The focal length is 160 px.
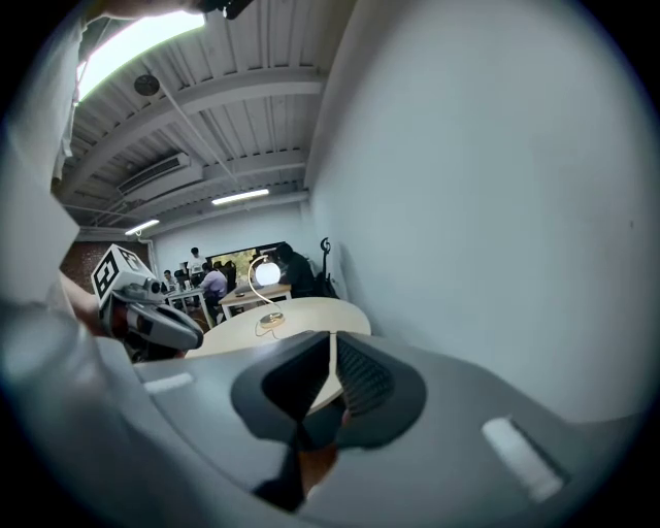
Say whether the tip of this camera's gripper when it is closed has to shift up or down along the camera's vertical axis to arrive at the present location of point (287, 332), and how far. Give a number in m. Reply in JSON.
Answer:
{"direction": "down", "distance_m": 0.329}

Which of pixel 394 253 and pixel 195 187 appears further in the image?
pixel 195 187

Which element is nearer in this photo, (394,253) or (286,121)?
(394,253)

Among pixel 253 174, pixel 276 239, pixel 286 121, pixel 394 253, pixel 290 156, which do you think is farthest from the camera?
pixel 276 239

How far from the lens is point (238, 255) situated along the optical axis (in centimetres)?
406.7

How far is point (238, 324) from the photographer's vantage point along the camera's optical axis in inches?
34.20

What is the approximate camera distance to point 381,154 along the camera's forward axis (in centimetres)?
85.0

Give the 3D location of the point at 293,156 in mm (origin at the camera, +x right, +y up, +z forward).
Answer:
(-716, 1890, 2562)

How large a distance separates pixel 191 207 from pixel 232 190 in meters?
1.318

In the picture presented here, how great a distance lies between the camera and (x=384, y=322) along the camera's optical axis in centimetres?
122.9

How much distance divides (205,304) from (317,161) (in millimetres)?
3144

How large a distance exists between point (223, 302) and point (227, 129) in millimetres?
2305

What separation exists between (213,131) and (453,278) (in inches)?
117.78

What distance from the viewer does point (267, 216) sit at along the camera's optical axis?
409.7 cm

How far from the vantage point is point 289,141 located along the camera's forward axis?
90.12 inches

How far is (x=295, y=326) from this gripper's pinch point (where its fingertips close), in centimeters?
77.1

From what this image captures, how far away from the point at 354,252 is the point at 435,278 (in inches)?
39.39

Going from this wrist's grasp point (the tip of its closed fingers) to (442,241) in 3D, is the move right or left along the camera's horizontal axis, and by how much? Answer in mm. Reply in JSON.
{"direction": "right", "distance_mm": 483}

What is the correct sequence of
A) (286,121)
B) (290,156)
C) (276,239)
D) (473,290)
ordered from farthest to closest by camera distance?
(276,239), (290,156), (286,121), (473,290)

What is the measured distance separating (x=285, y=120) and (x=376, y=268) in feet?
7.773

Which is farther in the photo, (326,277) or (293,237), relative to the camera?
(293,237)

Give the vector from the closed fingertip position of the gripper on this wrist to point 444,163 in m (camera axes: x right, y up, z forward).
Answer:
(0.451, 0.423, 0.369)

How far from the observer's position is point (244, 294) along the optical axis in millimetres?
1539

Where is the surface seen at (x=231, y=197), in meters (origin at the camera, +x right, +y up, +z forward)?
(-1.989, 1.191, 2.665)

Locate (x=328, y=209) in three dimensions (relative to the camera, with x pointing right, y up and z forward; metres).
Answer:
(-0.051, 0.717, 2.280)

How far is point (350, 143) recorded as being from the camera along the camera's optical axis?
1185 mm

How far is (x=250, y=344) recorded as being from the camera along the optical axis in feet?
2.113
